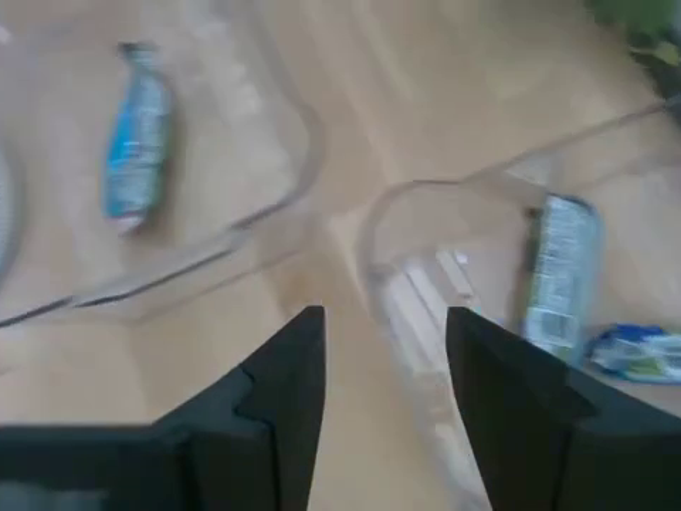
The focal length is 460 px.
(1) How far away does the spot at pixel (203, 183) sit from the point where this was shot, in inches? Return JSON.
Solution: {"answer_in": 11.7}
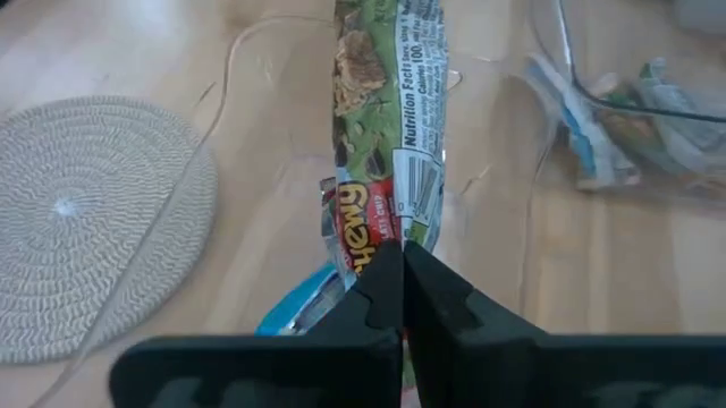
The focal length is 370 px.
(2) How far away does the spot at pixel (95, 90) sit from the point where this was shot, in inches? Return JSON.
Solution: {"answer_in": 11.9}
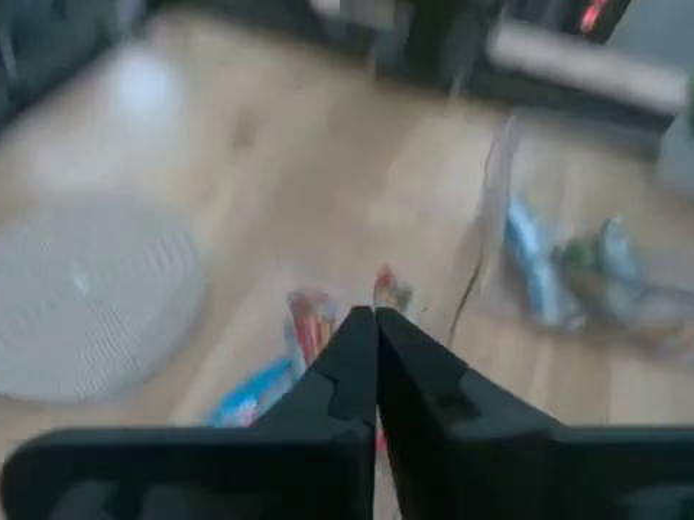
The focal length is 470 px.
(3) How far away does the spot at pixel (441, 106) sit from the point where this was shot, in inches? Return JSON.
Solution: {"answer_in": 21.6}
